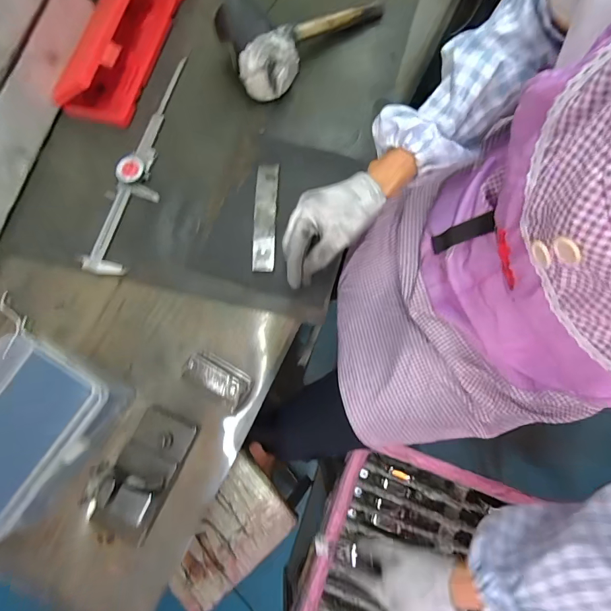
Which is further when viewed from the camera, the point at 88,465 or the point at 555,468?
the point at 555,468

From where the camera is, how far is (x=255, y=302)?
18.38 inches

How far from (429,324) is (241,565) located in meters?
0.632

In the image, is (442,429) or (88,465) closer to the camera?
(88,465)

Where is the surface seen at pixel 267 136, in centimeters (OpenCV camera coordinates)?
(-5.2, -22.9, 51.2)

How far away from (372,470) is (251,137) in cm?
58.0

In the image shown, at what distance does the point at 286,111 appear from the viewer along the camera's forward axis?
1.693 ft

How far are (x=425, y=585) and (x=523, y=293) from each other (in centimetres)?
31.8

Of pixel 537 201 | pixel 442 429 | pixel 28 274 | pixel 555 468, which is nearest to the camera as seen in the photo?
pixel 537 201

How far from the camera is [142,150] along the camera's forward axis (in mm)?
509

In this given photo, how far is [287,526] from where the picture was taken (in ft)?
2.525

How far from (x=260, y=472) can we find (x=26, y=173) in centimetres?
66.9

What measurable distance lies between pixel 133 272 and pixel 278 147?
0.252 meters

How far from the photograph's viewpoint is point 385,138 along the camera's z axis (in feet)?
1.278

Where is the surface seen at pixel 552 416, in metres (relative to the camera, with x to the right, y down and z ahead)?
(0.319, 0.144, 0.486)

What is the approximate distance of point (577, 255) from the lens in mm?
226

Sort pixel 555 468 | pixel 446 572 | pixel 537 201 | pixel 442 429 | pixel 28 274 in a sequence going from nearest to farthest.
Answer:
pixel 537 201, pixel 446 572, pixel 28 274, pixel 442 429, pixel 555 468

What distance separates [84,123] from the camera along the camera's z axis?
523 millimetres

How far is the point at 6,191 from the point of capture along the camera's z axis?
1.551ft

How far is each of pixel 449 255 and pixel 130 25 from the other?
1.824 feet

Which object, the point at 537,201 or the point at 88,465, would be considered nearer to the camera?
the point at 537,201

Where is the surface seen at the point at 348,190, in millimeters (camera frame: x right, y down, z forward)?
(43, -117, 384)

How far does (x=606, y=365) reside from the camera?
260mm
